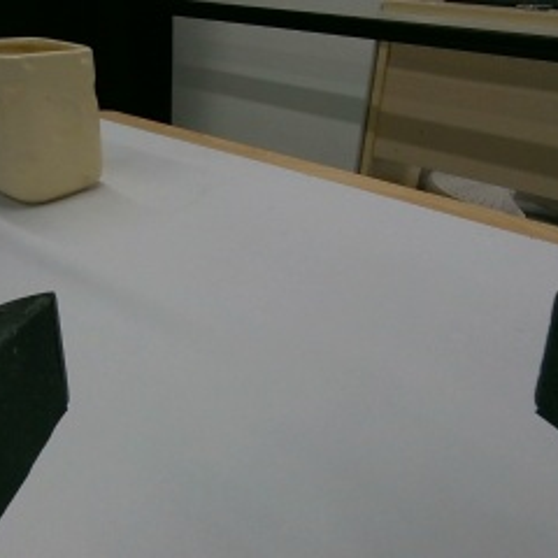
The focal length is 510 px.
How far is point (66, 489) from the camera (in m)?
0.183
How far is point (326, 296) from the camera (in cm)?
30.3
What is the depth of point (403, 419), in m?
0.220
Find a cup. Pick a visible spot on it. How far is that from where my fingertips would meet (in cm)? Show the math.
Where the fingertips would meet: at (297, 308), depth ≈ 11.2 cm
Cup: at (31, 115), depth ≈ 35.8 cm
Forward = object depth - fingertip depth = 35.8 - 11.2 = 24.6 cm
Right of the fingertips ≈ -16.9 cm
Down from the fingertips ≈ -12.3 cm
Straight-line distance = √(forward² + right² + down²) = √(24.6² + (-16.9)² + (-12.3)²) = 32.3 cm
